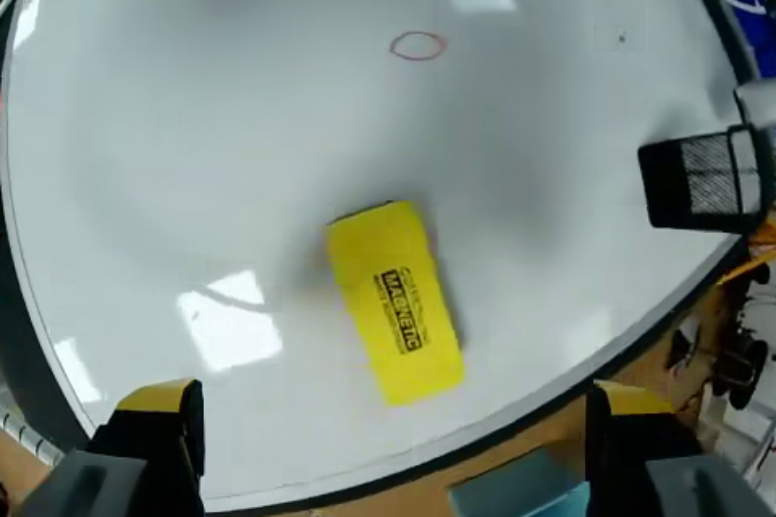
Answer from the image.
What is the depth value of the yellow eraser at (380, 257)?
6.6 inches.
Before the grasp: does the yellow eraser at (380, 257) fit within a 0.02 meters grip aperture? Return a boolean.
False
